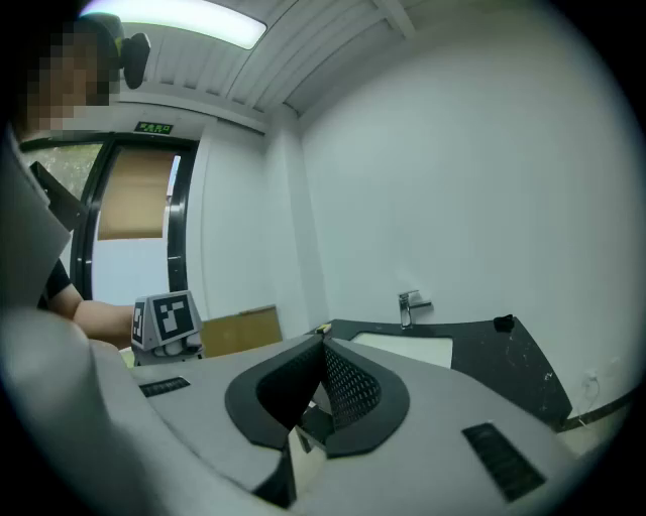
### If you measured from the camera, would the surface at (379, 305) or the sink at (414, 349) be closer?
the sink at (414, 349)

### Quick one: depth of the surface at (440, 194) in centimeters? Round it.
61 cm

### I'm trying to figure out if the surface at (293, 172) or the surface at (216, 297) is closer to the camera. Which?
the surface at (216, 297)

### What's the length of the vector from the sink at (414, 349) to the surface at (293, 172) in centimeters? Round it.
139 cm

